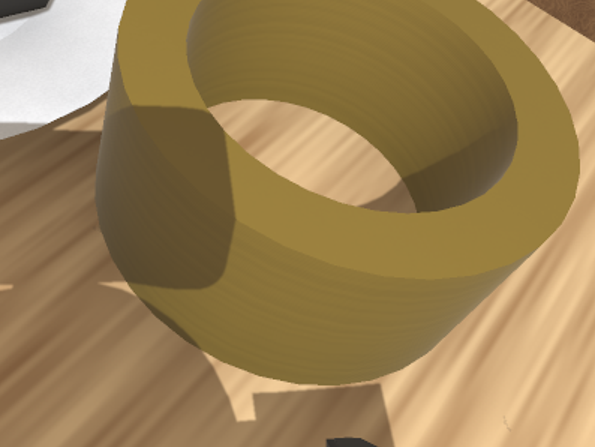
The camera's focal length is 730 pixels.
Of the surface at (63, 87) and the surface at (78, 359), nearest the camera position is the surface at (78, 359).
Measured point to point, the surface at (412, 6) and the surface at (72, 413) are 128 mm apart.
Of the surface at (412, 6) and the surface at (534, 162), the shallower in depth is the surface at (534, 162).
